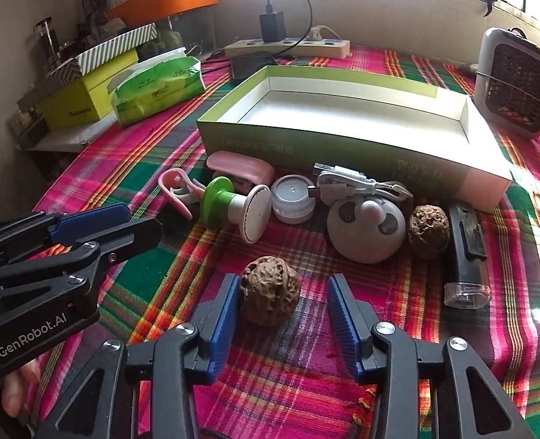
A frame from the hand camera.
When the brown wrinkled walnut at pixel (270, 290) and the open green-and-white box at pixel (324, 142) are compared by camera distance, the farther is the open green-and-white box.
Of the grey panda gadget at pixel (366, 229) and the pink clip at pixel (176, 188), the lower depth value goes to the grey panda gadget.
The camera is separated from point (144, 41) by 369 mm.
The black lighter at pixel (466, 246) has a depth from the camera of 104 mm.
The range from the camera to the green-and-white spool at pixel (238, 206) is 138 mm.
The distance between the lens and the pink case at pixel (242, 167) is 165 mm.
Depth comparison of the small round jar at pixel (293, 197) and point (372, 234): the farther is the small round jar at pixel (293, 197).
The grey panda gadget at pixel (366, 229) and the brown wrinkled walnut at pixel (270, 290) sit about 62 mm from each other.
